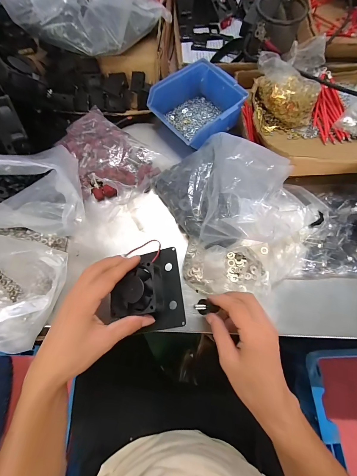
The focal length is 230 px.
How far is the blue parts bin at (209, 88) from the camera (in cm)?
41.9
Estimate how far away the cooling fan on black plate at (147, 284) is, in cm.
28.3
